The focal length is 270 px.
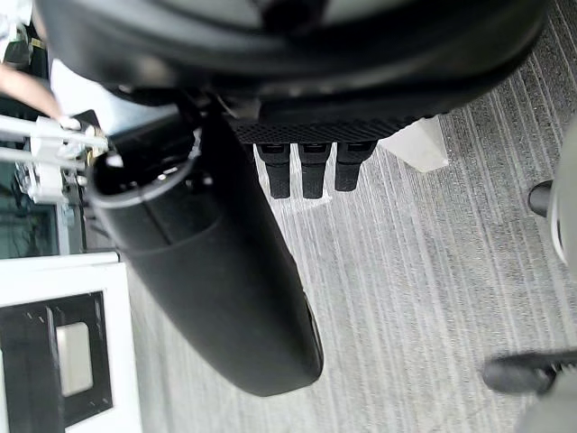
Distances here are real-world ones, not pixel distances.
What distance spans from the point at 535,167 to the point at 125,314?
170.4 cm

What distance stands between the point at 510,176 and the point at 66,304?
1659mm

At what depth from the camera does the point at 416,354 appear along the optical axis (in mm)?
593

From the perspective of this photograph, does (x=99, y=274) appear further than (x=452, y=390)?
Yes

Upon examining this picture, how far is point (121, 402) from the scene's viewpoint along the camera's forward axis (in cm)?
131.2

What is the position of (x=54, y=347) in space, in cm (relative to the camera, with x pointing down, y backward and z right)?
(44.8, -95.1, -84.4)

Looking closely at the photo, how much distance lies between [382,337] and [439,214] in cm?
31.3

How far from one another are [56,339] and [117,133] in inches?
51.85

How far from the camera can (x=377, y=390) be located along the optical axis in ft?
2.12

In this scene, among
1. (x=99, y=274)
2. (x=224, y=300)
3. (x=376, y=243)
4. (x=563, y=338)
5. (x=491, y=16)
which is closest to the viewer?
(x=491, y=16)

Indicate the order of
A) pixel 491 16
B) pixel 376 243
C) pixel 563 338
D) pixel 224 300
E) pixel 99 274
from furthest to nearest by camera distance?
pixel 99 274
pixel 376 243
pixel 563 338
pixel 224 300
pixel 491 16

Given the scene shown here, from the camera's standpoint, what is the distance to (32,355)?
35.45 inches

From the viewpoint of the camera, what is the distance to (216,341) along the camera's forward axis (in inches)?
2.61

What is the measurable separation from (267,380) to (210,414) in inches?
48.11

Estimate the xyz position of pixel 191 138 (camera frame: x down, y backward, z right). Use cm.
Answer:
(-1.6, -5.1, -1.9)

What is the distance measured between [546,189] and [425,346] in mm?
378

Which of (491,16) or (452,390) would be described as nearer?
(491,16)

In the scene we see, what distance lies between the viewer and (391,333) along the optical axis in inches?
24.60

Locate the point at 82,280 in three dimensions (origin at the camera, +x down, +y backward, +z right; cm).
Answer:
(28.2, -130.0, -100.8)

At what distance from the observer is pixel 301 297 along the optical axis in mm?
74

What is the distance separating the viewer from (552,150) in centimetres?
45.4

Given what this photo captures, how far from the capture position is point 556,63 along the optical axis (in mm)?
443

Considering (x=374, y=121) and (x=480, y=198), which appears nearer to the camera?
(x=374, y=121)
